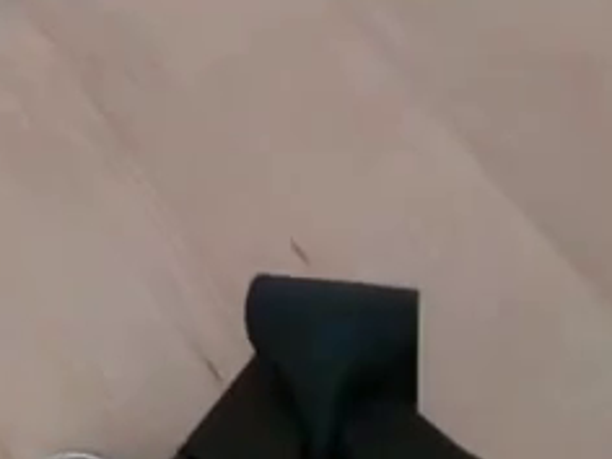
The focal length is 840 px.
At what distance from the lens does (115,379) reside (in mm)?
141

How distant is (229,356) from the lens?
0.466 feet

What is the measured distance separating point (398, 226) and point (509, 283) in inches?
0.82

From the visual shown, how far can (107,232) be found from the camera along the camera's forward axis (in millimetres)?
147

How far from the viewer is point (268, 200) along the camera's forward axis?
5.83 inches

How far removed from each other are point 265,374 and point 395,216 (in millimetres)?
60

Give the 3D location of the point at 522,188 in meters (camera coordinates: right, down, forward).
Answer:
(0.037, -0.007, 0.149)

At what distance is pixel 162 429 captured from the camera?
0.14 metres

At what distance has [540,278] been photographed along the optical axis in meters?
0.14

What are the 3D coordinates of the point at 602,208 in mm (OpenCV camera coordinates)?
(50, -3, 148)

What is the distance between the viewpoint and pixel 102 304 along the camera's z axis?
0.14 metres

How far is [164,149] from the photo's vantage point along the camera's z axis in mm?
150

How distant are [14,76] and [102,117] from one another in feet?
0.06

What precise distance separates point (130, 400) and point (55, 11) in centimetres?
7.4

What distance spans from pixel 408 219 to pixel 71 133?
0.06m

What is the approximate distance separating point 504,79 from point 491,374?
5.2 cm

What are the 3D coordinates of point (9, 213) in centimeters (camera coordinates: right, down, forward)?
(-5.4, -0.3, 14.8)

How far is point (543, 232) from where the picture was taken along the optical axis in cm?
14.7
